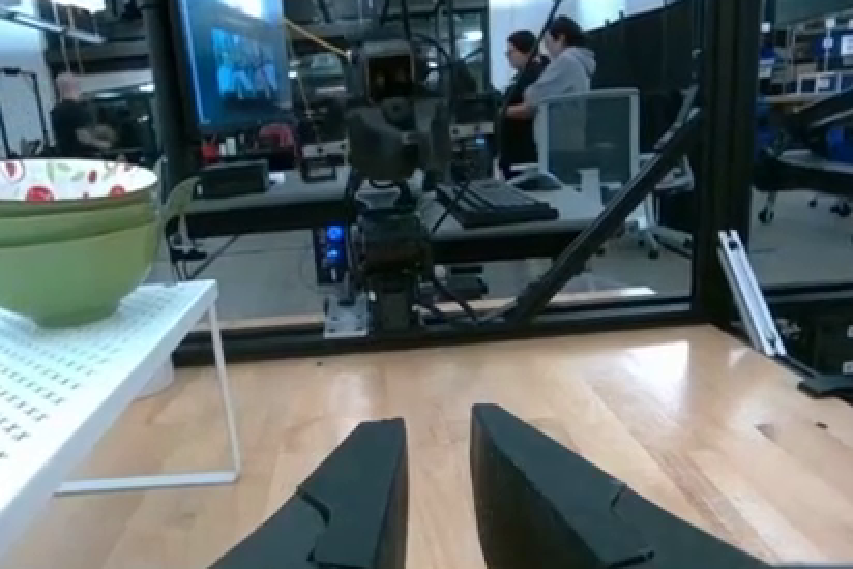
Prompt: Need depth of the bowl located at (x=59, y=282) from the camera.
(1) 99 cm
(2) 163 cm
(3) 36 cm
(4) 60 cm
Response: 3

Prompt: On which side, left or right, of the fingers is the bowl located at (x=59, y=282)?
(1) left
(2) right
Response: 1

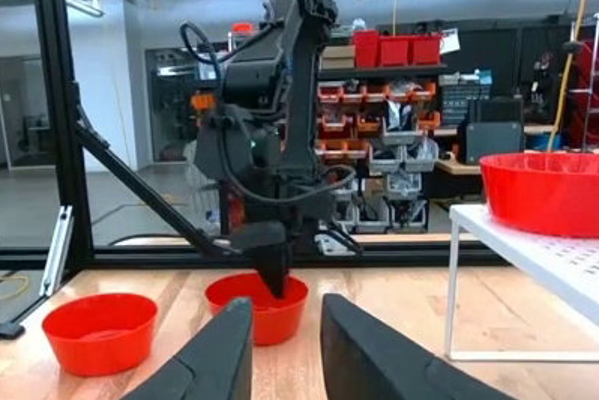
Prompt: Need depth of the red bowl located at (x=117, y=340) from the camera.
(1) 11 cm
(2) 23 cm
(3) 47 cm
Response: 3

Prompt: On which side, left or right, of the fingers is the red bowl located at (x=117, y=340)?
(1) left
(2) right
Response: 1

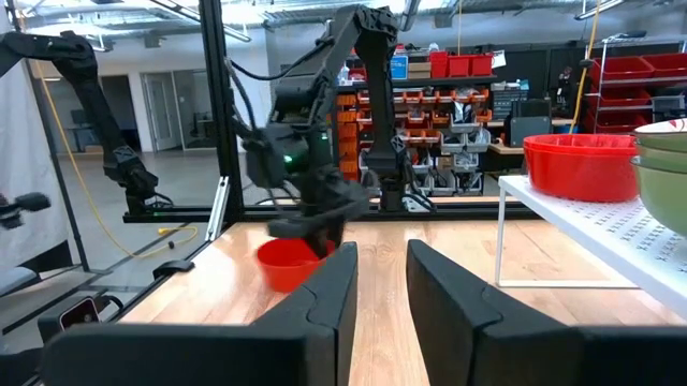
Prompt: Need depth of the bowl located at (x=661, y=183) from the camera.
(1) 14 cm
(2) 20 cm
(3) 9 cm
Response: 2

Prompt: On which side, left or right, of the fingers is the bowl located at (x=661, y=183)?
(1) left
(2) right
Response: 2

